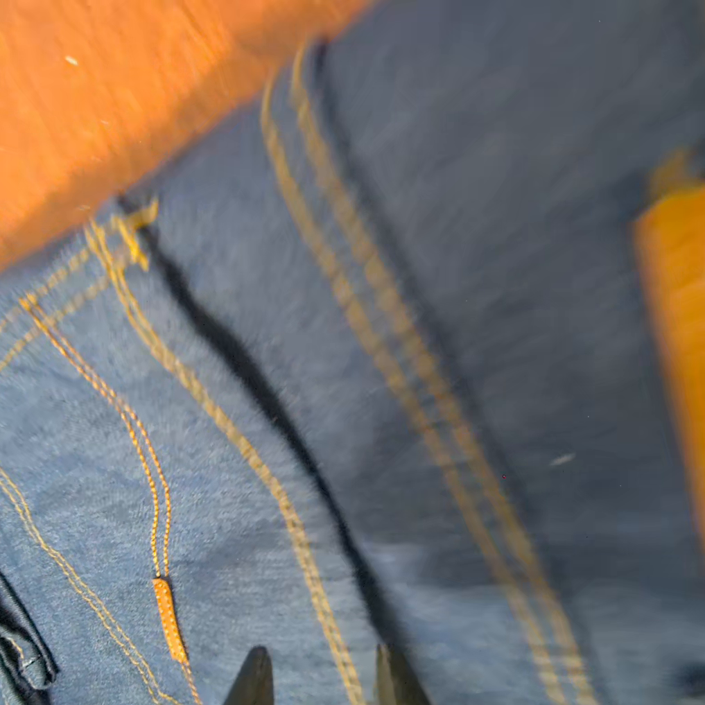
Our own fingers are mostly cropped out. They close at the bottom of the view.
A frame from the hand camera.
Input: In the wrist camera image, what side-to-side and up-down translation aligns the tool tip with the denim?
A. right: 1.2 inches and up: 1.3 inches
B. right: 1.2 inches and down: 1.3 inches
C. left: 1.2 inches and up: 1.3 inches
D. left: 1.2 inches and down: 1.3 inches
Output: C
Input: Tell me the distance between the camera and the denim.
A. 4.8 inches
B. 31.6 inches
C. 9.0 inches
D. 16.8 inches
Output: A
